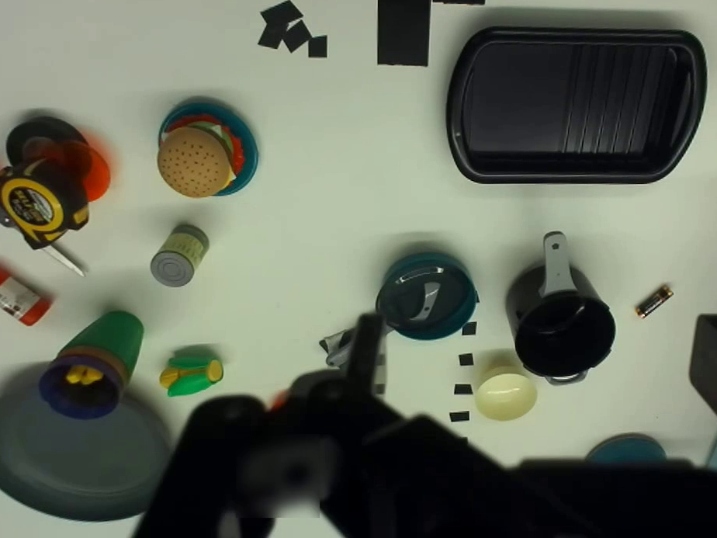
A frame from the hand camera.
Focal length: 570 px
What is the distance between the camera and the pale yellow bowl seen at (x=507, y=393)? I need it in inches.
roughly 29.8 inches
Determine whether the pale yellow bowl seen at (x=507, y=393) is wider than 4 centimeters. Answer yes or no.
yes
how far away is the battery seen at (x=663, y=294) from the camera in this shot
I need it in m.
roughly 0.703 meters
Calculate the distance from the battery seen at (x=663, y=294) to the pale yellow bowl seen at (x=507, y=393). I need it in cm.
roughly 23.4 centimeters
